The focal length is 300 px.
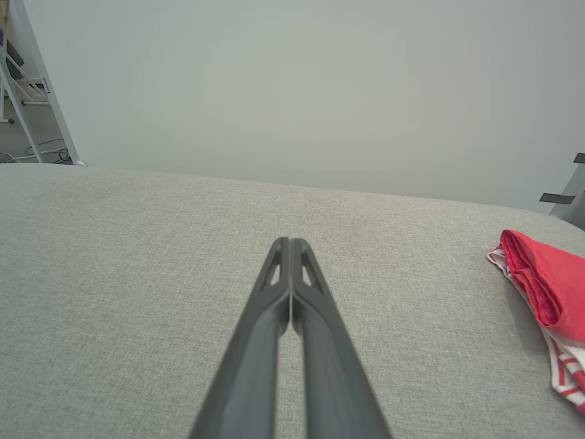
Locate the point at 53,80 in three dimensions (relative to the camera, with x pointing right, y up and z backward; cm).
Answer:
(-58.1, 34.0, -68.0)

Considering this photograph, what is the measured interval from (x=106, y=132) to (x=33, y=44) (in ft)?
0.765

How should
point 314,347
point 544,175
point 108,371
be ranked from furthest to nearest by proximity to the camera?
point 544,175 > point 108,371 > point 314,347

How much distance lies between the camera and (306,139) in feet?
2.178

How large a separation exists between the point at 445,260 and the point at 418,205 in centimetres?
13.5

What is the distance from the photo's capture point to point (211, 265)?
0.982 ft

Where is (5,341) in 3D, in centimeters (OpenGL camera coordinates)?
(-23.3, -9.9, -22.3)

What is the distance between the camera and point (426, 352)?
23.6 cm

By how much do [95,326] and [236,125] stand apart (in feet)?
1.740

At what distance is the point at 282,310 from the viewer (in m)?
0.078

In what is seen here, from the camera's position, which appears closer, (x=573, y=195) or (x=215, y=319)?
(x=215, y=319)

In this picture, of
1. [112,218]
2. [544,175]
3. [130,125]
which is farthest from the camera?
[130,125]

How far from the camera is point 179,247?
319 mm

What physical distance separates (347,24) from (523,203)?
0.534 meters

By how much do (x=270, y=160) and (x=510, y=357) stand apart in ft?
1.894

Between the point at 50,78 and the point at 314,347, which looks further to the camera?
the point at 50,78

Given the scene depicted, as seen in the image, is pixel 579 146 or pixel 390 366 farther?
pixel 579 146

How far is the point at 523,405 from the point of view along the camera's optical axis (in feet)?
0.681

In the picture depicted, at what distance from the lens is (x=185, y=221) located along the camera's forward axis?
36.2 centimetres

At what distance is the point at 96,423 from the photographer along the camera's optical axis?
0.184 m

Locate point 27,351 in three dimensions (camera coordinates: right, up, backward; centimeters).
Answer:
(-20.8, -10.4, -21.7)

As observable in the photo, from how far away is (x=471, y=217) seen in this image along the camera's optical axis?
0.420 meters

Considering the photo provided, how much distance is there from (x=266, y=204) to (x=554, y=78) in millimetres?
562
